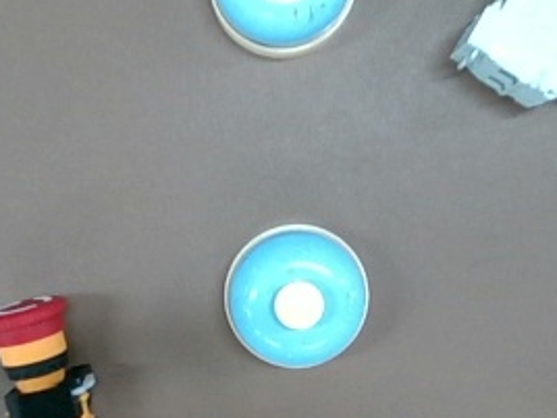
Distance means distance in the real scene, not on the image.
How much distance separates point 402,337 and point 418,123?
0.097 metres

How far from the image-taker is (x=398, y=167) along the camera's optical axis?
0.367 metres

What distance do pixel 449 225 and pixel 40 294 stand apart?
0.189m

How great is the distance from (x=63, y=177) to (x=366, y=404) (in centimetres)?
17.3

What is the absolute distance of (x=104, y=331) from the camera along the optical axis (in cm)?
36.5

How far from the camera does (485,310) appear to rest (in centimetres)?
36.6

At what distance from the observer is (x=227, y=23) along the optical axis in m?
0.355

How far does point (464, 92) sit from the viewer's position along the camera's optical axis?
36.6 cm

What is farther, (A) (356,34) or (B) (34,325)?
(A) (356,34)

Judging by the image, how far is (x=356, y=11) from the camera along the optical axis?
366 millimetres

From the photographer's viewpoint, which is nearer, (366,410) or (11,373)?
(11,373)

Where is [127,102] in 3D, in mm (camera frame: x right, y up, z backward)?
(-68, 47, -365)

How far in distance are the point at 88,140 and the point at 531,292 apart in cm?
21.2

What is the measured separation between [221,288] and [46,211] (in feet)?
0.286

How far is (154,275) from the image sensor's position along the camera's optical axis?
366mm

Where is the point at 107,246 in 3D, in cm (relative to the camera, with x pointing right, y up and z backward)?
(-7.9, -1.7, -36.5)

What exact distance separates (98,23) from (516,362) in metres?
0.243

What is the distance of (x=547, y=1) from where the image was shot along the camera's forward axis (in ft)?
1.088

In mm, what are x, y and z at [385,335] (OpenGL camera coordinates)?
(49, -58, -367)

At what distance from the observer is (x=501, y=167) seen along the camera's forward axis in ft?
1.202

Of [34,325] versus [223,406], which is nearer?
[34,325]
